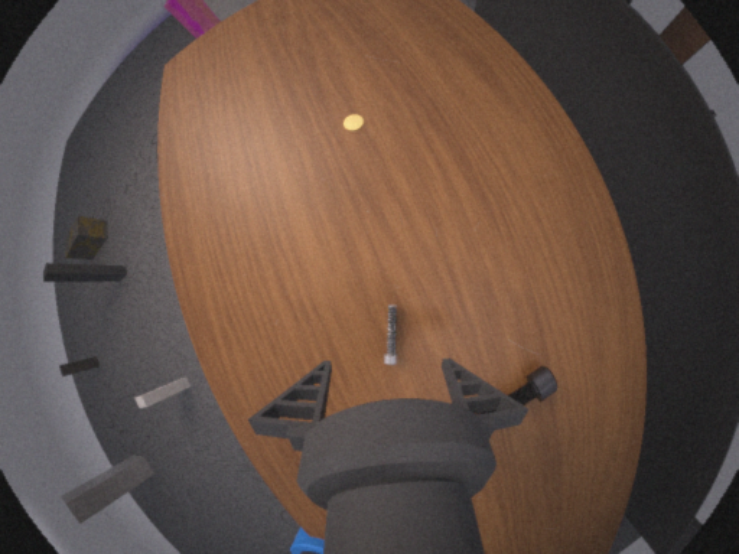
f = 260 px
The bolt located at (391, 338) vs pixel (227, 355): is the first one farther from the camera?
no

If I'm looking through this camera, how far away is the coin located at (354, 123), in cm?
23.3 centimetres

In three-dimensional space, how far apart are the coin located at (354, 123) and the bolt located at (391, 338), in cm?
21.5 centimetres

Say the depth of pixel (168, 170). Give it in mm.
274 millimetres

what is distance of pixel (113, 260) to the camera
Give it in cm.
134.0 centimetres

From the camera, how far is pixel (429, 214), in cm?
22.6 centimetres

